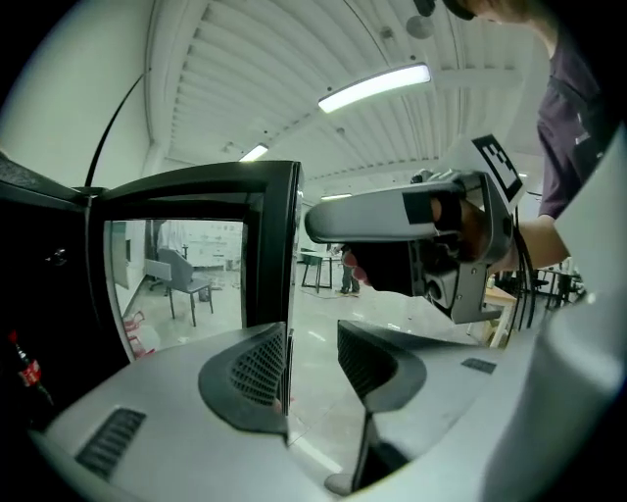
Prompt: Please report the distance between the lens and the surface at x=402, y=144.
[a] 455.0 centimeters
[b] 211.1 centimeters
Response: b

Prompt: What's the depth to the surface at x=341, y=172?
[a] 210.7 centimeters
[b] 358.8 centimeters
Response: b

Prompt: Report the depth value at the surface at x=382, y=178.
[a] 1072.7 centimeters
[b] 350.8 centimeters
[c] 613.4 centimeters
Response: b

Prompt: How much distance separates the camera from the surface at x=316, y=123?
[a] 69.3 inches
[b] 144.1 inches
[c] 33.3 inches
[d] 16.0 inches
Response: a

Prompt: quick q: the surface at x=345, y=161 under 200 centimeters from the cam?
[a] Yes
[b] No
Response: b

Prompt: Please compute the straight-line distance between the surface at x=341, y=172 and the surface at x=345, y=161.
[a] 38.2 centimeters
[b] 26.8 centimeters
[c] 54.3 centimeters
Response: c

